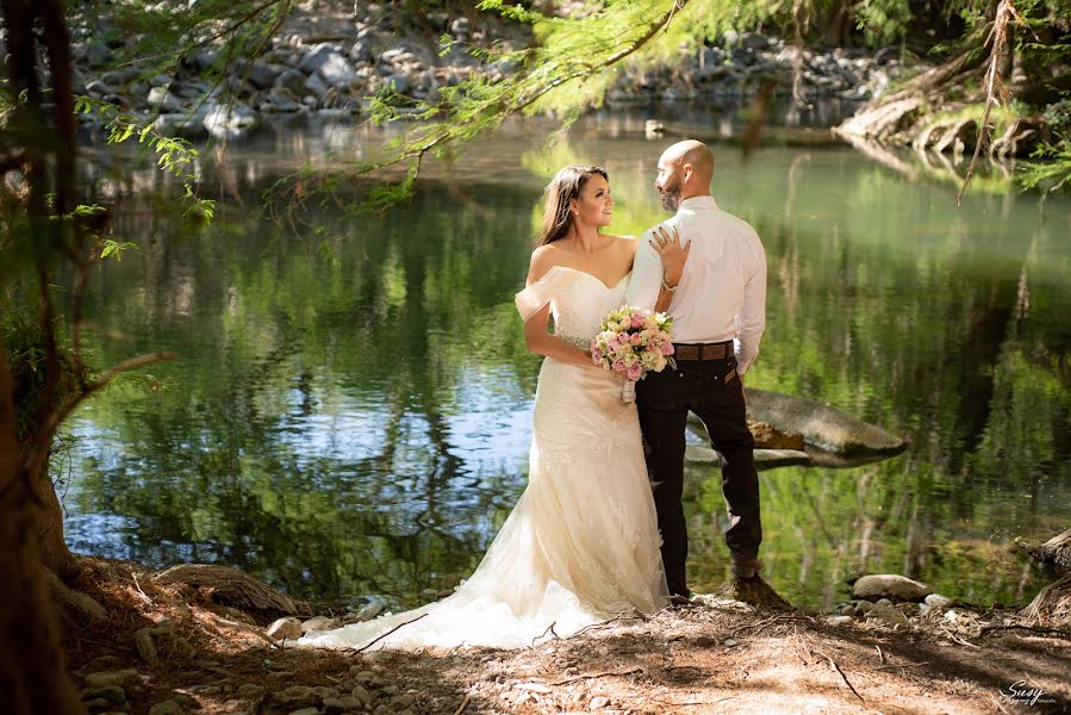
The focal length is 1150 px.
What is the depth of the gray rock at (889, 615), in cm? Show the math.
Opposite edges: (868, 610), (908, 623)
Actual size ≈ 20.1 cm
Size in the image = √((908 − 868)² + (623 − 610)²) = 42 px
Distance from the camera = focal length × actual size / size in the image = 1150 × 20.1 / 42 = 550.4 cm
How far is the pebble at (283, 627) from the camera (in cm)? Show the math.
Opposite edges: (265, 632), (302, 629)
Actual size ≈ 16.1 cm
Size in the image = √((302 − 265)² + (632 − 629)²) = 37 px
Distance from the camera = focal length × actual size / size in the image = 1150 × 16.1 / 37 = 500.4 cm
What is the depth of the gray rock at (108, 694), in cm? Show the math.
Opposite edges: (84, 696), (126, 695)
Actual size ≈ 11.9 cm
Size in the image = √((126 − 84)² + (696 − 695)²) = 42 px
Distance from the camera = focal length × actual size / size in the image = 1150 × 11.9 / 42 = 325.8 cm
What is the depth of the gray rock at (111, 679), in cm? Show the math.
Opposite edges: (83, 681), (138, 675)
Actual size ≈ 16.0 cm
Size in the image = √((138 − 83)² + (681 − 675)²) = 55 px
Distance from the camera = focal length × actual size / size in the image = 1150 × 16.0 / 55 = 334.5 cm
